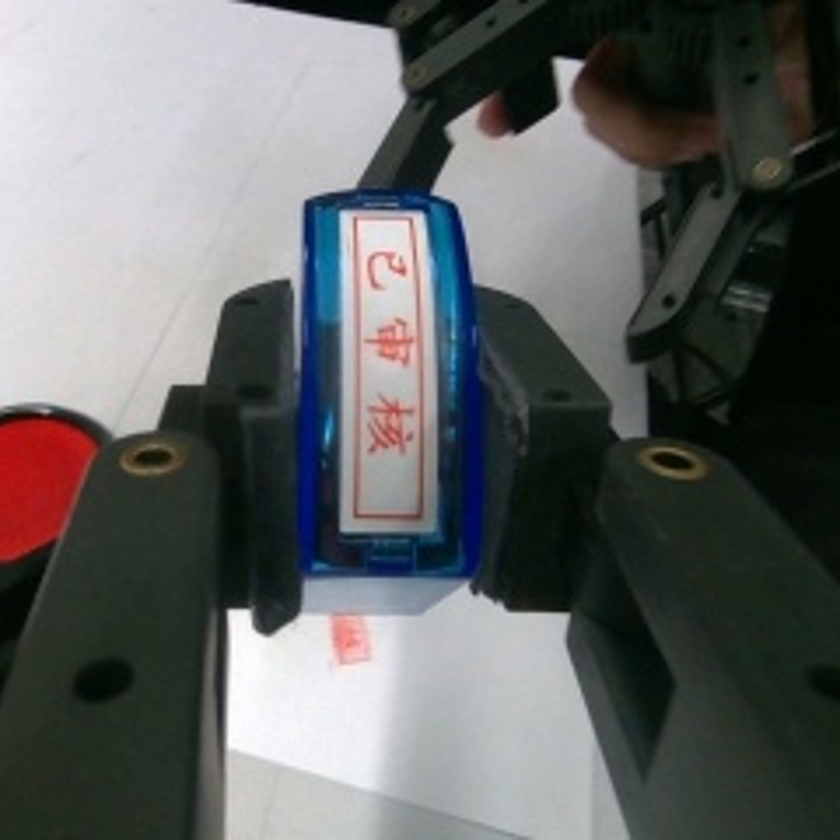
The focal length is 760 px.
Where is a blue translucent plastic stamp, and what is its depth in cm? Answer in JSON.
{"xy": [386, 376], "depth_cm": 9.8}
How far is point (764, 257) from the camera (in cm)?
75.2
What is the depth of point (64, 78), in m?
0.428
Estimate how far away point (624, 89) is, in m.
0.224
